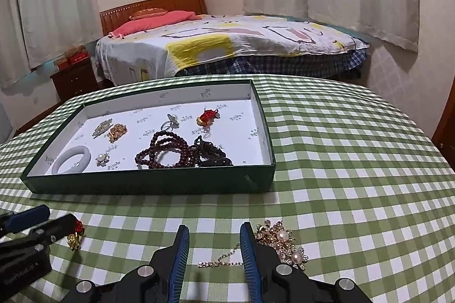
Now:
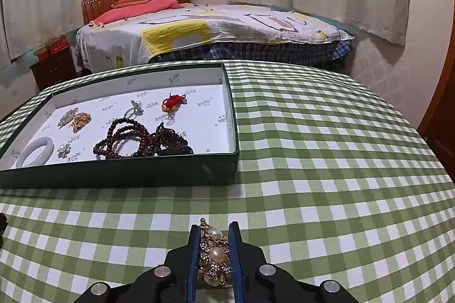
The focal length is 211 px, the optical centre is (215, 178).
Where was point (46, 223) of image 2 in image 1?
[88, 227]
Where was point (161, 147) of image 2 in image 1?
[201, 158]
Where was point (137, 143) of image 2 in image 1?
[177, 154]
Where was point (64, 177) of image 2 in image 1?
[109, 184]
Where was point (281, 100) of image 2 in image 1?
[305, 114]
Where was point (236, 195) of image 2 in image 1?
[271, 201]
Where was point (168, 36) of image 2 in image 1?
[193, 49]
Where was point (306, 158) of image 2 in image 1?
[330, 168]
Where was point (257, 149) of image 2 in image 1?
[287, 161]
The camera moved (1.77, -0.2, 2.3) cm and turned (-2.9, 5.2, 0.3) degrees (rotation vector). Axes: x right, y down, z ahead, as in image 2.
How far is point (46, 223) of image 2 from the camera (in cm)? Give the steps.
Same point in image 1: (88, 227)
Lens distortion: too large to triangulate
Estimated depth ≈ 15.0 cm
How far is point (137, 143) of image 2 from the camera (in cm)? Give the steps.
Same point in image 1: (177, 154)
Lens distortion: too large to triangulate
Estimated depth ≈ 21.6 cm
